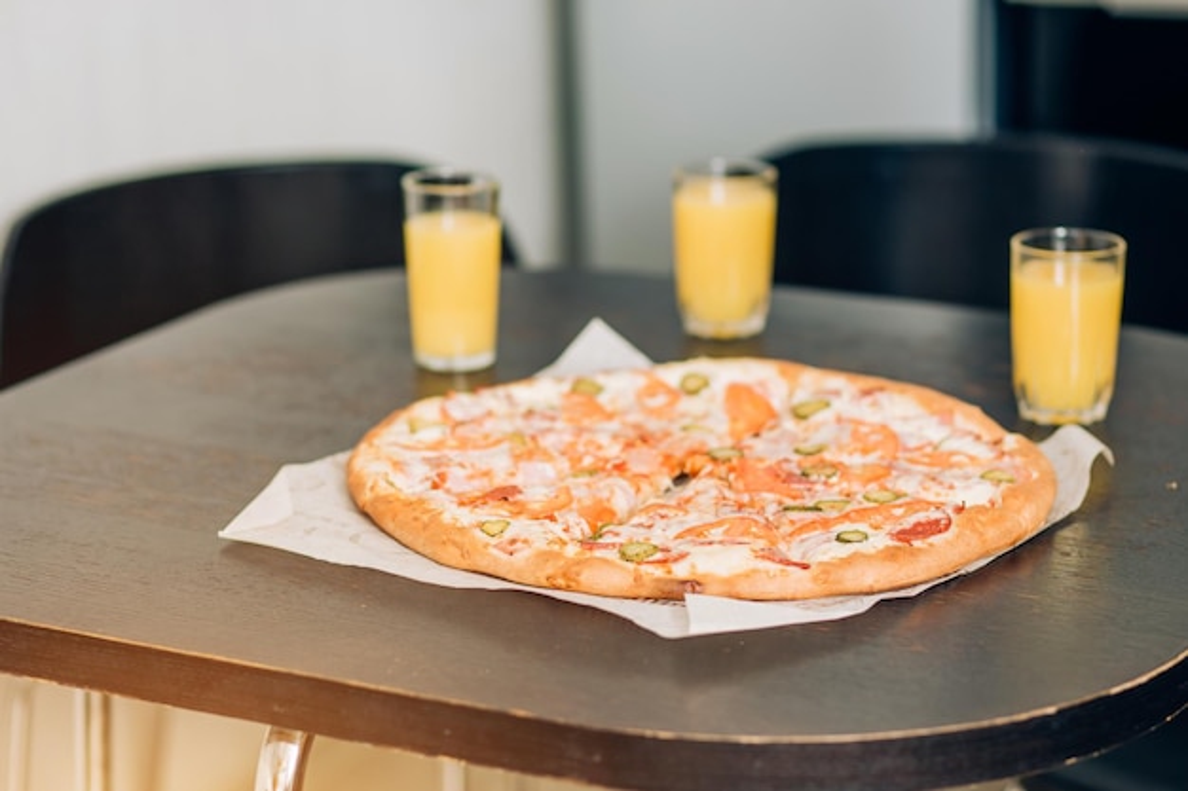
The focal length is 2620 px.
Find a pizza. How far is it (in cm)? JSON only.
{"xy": [701, 478], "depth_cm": 130.1}
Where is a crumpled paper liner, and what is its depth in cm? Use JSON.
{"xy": [355, 539], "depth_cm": 124.6}
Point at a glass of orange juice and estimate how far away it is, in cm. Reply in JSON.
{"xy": [452, 268], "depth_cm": 154.8}
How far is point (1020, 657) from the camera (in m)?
1.108
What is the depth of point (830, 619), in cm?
114.6
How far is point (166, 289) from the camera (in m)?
1.998
